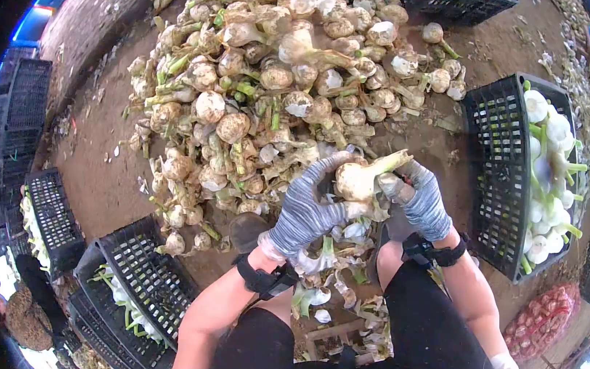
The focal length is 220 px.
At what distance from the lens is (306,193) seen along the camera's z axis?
0.888 feet

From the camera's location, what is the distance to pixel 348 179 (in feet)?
0.85

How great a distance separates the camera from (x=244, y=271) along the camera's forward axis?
11.26 inches

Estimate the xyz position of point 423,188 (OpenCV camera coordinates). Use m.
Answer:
(0.158, 0.003, 0.242)

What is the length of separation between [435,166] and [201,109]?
52.4 cm

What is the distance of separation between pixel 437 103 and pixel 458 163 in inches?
6.43

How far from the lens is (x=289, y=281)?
1.102 feet

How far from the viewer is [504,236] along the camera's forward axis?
316 millimetres

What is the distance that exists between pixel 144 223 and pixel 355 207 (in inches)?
22.43

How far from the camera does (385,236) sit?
46.1 cm

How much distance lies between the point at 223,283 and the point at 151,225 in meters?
0.41

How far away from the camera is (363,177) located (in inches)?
10.28

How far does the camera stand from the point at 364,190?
260 mm

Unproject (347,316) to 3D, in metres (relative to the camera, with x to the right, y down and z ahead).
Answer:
(0.146, 0.375, 0.544)

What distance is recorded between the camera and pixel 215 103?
32.1cm

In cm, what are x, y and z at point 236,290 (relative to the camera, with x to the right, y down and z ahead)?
(-8.5, 14.7, 28.2)
